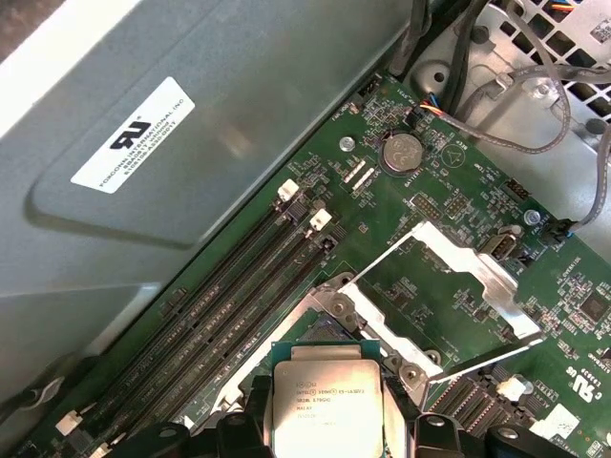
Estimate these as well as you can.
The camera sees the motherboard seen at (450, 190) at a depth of 192 millimeters.
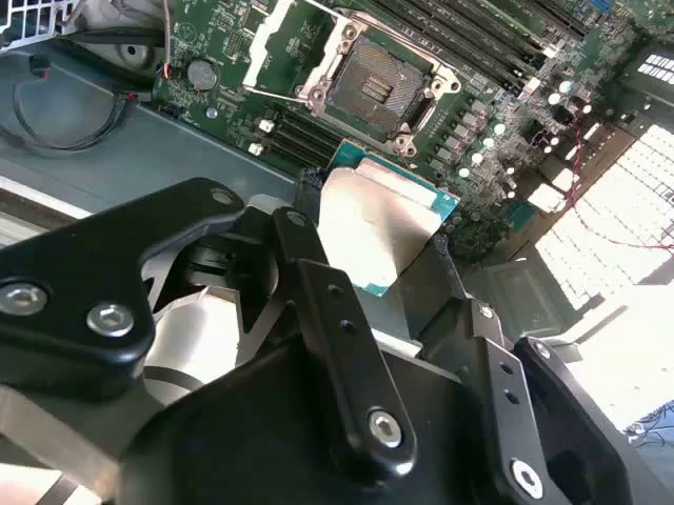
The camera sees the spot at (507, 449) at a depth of 70 millimeters.
